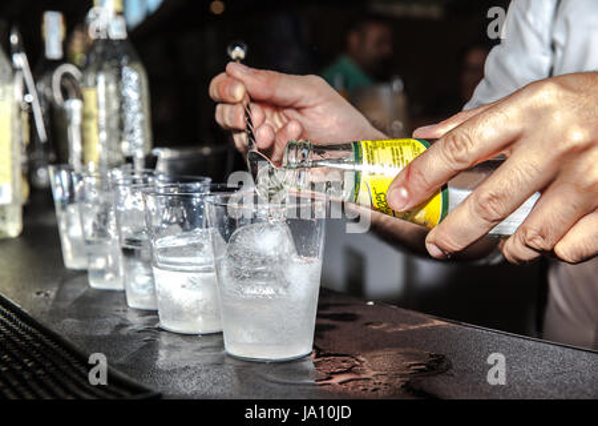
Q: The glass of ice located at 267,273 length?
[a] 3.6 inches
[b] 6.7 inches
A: [a] 3.6 inches
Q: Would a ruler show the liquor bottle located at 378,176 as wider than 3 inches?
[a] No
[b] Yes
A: [a] No
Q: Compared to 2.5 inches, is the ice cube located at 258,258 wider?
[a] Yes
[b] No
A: [b] No
